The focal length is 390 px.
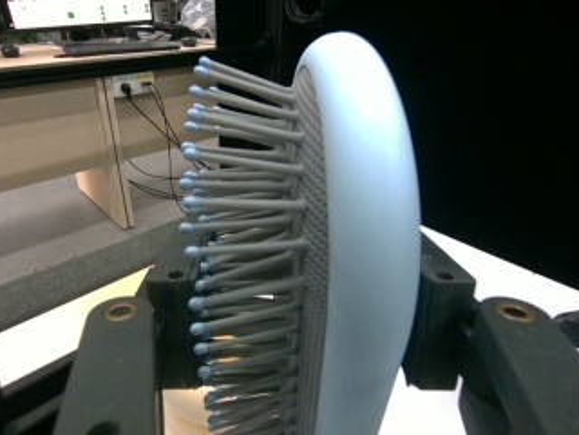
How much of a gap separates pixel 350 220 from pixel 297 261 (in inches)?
0.76

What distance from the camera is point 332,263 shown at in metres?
0.067

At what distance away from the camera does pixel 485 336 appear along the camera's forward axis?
0.071 m

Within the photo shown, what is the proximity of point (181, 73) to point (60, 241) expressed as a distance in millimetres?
908

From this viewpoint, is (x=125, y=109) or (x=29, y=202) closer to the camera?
(x=125, y=109)

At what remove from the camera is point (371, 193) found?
64 mm

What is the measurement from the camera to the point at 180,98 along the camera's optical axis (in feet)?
5.592

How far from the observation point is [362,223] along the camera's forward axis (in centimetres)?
6.5

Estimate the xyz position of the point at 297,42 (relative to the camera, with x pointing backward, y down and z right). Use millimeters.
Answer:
(-1279, -568, 24)

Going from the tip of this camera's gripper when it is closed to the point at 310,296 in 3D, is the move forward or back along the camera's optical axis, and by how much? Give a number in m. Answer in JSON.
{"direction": "back", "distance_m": 0.038}

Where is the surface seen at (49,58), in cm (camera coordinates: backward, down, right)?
(-131.3, -55.7, -84.3)

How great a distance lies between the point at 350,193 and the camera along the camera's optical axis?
0.065 m

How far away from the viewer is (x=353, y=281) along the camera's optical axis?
6.6 centimetres

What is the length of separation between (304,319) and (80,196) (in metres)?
2.243

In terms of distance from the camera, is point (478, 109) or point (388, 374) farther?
point (478, 109)

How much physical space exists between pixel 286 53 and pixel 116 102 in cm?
70.6

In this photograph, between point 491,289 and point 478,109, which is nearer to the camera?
point 491,289

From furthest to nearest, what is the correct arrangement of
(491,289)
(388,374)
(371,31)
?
(371,31) > (491,289) > (388,374)

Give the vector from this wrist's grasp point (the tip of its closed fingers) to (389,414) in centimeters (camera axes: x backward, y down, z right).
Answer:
(-21.3, 15.4, 8.1)

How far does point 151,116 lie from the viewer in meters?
1.641

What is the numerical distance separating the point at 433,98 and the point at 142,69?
0.794 meters

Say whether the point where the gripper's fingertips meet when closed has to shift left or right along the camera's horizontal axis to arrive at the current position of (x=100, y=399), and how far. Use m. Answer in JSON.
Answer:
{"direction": "left", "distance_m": 0.026}

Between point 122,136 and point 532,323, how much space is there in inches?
67.70

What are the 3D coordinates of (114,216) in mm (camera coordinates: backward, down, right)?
(-1795, -4, -825)

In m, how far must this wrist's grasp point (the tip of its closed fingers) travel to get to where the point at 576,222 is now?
1.029

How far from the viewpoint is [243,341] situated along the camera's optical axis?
8.1cm

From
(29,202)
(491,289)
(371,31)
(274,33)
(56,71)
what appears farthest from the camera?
(29,202)
